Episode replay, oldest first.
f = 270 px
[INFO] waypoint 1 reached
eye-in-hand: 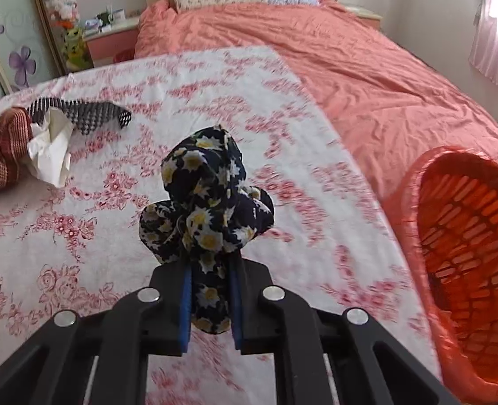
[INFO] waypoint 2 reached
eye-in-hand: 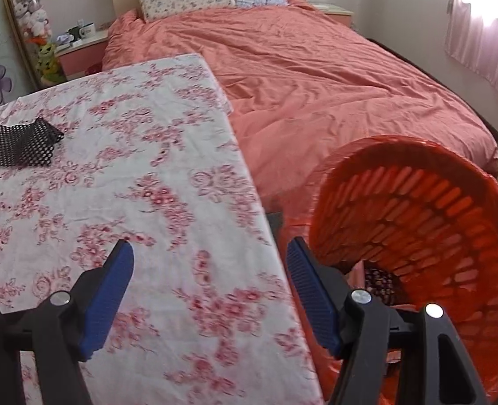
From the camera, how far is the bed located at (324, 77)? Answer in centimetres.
The bed located at (324, 77) lies at roughly 88.4 cm from the camera.

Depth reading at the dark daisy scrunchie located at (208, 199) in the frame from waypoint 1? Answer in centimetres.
The range from the camera to the dark daisy scrunchie located at (208, 199) in the frame from waypoint 1 is 9.6 cm.

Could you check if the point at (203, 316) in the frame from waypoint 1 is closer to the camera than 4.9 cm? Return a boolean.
False

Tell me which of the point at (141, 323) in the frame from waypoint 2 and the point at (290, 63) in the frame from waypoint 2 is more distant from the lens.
When the point at (141, 323) in the frame from waypoint 2 and the point at (290, 63) in the frame from waypoint 2 are compared by camera distance, the farther is the point at (290, 63) in the frame from waypoint 2.

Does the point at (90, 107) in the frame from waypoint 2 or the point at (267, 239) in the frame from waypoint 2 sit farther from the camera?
Between the point at (90, 107) in the frame from waypoint 2 and the point at (267, 239) in the frame from waypoint 2, the object deeper in the scene is the point at (90, 107) in the frame from waypoint 2.

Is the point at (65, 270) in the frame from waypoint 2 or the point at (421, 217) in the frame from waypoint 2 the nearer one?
Of the point at (421, 217) in the frame from waypoint 2 and the point at (65, 270) in the frame from waypoint 2, the one nearer the lens is the point at (65, 270) in the frame from waypoint 2.

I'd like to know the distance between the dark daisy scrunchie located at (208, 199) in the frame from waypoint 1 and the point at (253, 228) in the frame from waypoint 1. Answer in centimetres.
Straight-line distance, the dark daisy scrunchie located at (208, 199) in the frame from waypoint 1 to the point at (253, 228) in the frame from waypoint 1: 2.3 cm.

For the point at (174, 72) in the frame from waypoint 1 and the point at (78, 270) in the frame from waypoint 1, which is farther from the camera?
Of the point at (174, 72) in the frame from waypoint 1 and the point at (78, 270) in the frame from waypoint 1, the camera is farther from the point at (174, 72) in the frame from waypoint 1.

